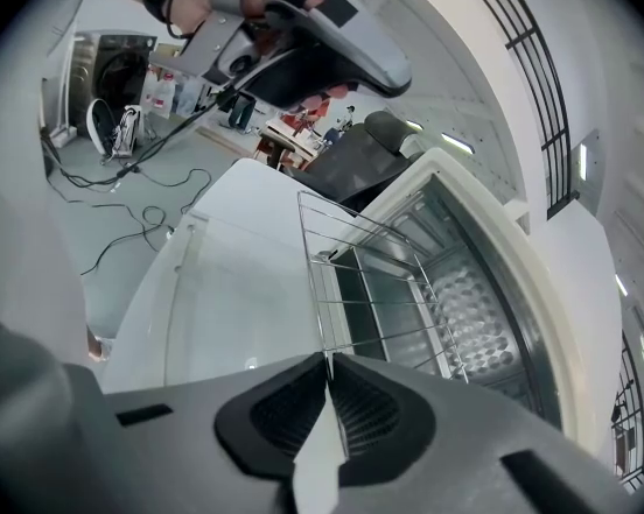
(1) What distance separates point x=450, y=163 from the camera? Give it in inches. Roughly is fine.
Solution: roughly 6 in
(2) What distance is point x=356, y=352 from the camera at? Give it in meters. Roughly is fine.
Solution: roughly 0.23 m
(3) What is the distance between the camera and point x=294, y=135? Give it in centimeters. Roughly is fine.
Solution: roughly 163 cm
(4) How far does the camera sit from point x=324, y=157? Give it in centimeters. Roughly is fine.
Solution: roughly 100 cm
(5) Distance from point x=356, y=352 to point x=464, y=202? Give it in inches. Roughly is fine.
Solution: roughly 9 in
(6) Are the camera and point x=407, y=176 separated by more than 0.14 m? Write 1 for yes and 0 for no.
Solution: 1
